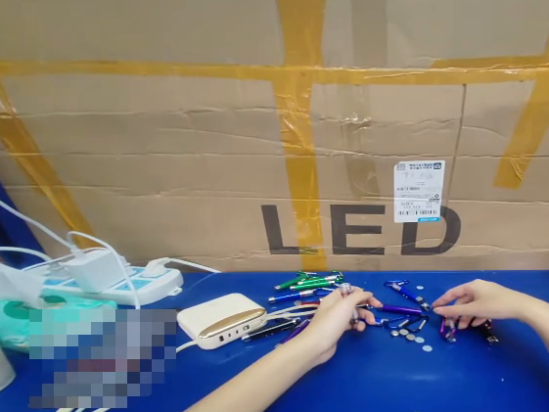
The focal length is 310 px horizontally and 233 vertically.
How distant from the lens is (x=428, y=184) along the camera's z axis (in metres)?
0.442

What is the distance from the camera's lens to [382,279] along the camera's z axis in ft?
1.597

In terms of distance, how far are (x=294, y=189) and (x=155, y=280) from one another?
283mm

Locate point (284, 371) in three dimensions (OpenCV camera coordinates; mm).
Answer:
(5, 183, 245)

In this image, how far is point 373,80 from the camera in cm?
42.5

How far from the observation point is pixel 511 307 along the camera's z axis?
0.235 m

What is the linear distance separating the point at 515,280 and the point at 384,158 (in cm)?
36.1

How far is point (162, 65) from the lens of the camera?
49.4 cm

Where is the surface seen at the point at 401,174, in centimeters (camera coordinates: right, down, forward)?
(18.9, -6.6, 44.8)

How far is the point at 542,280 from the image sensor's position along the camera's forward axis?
40.7 centimetres

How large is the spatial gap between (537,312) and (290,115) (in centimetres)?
43.4

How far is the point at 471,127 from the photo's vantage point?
398mm

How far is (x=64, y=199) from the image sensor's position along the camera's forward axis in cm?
60.9

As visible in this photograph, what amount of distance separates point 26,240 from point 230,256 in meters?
0.321

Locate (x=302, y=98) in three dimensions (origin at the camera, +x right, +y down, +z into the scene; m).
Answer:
(0.044, -0.185, 0.452)

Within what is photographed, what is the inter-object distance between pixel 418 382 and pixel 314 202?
0.360 m

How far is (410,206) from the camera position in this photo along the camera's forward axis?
1.525 ft

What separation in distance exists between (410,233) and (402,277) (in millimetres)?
104
